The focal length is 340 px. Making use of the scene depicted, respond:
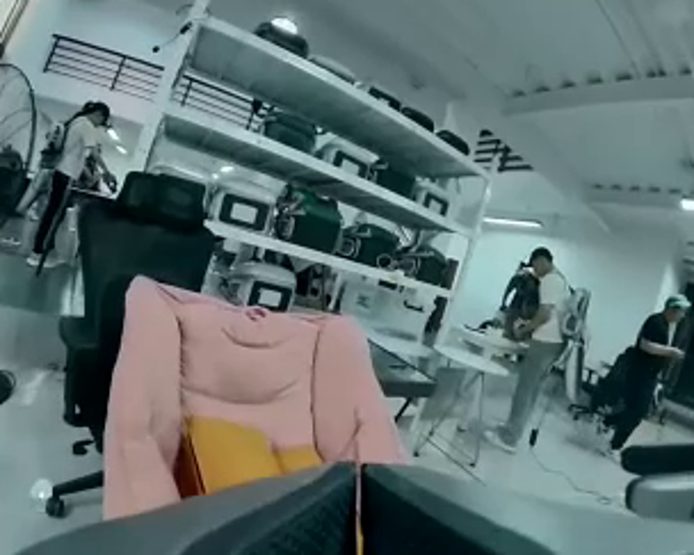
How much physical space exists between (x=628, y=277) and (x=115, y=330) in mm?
5832

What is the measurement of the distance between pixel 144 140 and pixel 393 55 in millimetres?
2097

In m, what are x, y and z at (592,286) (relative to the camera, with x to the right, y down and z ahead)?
(3.748, 0.113, 4.596)

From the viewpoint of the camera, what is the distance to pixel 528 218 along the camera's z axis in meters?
5.360

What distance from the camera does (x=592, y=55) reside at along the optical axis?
1913mm

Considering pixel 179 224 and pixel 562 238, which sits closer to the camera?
pixel 179 224

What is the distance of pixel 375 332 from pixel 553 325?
1385mm

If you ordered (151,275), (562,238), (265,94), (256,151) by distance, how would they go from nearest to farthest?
(151,275)
(256,151)
(265,94)
(562,238)

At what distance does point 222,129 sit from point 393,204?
101.7 centimetres

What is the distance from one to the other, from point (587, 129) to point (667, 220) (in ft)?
8.500

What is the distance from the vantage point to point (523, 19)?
1.882 m

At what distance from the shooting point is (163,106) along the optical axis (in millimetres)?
1271

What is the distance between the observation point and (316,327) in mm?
994

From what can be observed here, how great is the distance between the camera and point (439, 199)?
2308mm

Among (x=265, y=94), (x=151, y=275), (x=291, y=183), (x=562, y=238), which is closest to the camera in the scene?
(x=151, y=275)

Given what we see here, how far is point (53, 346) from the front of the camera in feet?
5.529

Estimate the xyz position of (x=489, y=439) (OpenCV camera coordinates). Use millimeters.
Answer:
(1149, 1309, 2492)

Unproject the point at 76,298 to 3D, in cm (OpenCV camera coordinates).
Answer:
(-192.1, 13.0, 210.4)

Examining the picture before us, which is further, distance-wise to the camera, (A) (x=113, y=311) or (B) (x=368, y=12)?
(B) (x=368, y=12)

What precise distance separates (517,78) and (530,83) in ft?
0.408

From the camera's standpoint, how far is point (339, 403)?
88.0 centimetres

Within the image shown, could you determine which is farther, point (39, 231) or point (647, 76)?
point (39, 231)

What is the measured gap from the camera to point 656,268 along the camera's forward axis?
3.919 metres
